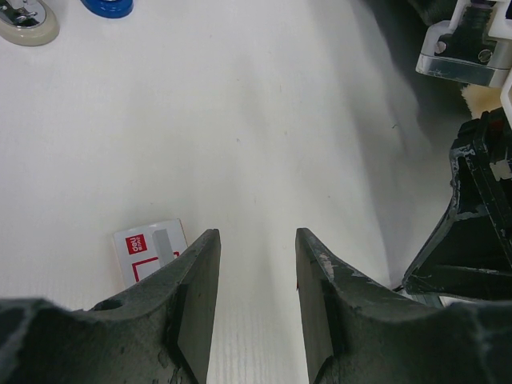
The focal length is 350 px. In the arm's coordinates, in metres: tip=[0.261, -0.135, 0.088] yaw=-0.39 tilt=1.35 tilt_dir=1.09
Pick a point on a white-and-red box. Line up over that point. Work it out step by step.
White-and-red box: at (150, 244)
Going straight down, the gripper lands at: (213, 274)
Error right in the image: about -0.041 m
Error up in the image: about 0.012 m
Image right, in the arm's axes = (cos(yaw), sin(yaw)) = (cos(-0.39), sin(-0.39)) = (0.925, -0.380)
Image up, in the arm's axes = (-sin(yaw), cos(yaw)) = (0.380, 0.925)
Move = error right * image right + error up * image up = -0.041 * (0.925, -0.380) + 0.012 * (0.380, 0.925) = (-0.033, 0.027) m
Target = tip + move = (0.261, -0.135) + (-0.033, 0.027) = (0.228, -0.108) m
Length of the move = sqrt((-0.033)^2 + 0.027^2) = 0.043 m
Lined up to begin with (within 0.02 m)? 0.043 >= 0.02, so no
